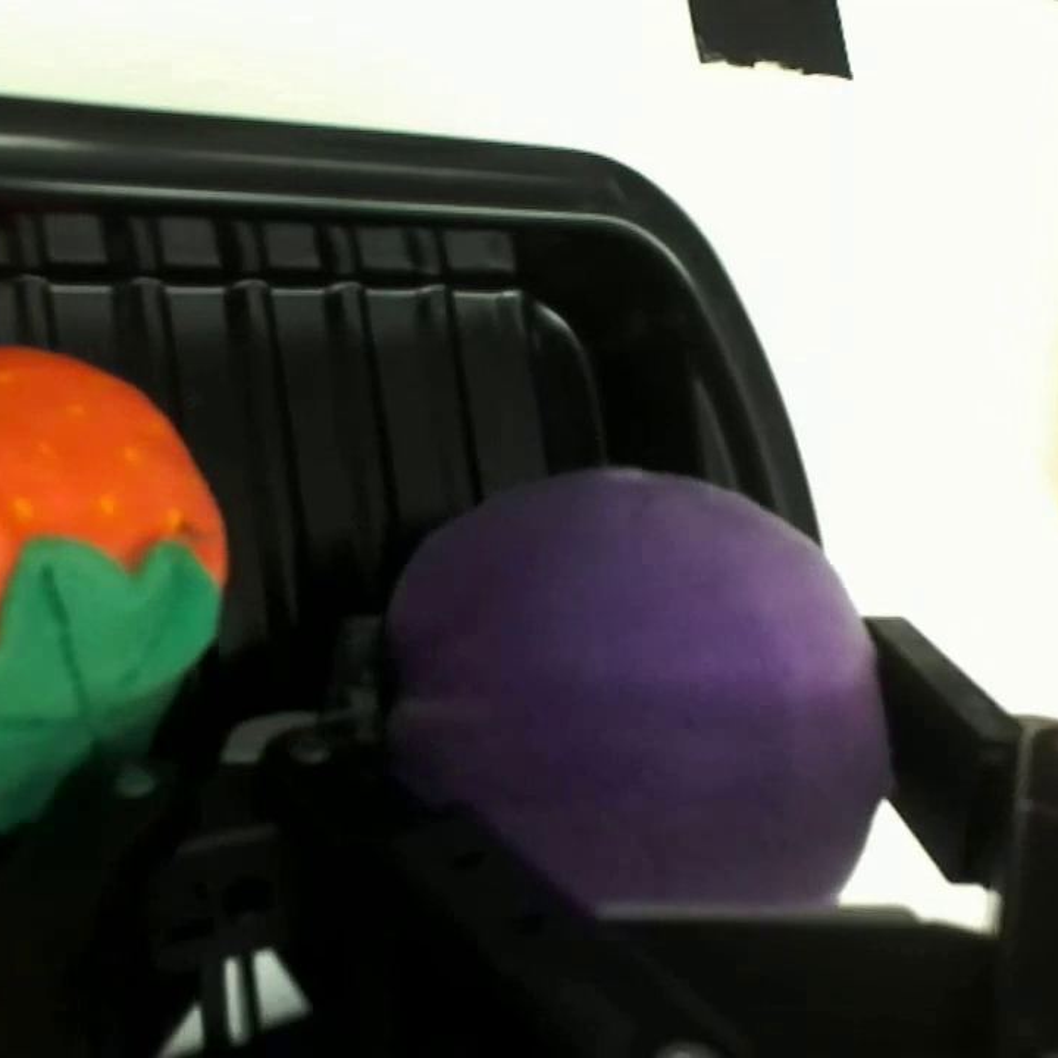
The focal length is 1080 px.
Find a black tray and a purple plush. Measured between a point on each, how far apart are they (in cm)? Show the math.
Black tray: at (423, 321), depth ≈ 19.0 cm
Purple plush: at (638, 707), depth ≈ 13.0 cm
Gap across the image ≈ 6.4 cm
Depth gap = 19.0 − 13.0 = 6.0 cm
Distance = √(gap across the image² + depth gap²) = √(6.4² + 6.0²) = 8.8 cm
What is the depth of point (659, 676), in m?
0.131
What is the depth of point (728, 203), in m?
0.236
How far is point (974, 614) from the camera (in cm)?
26.1
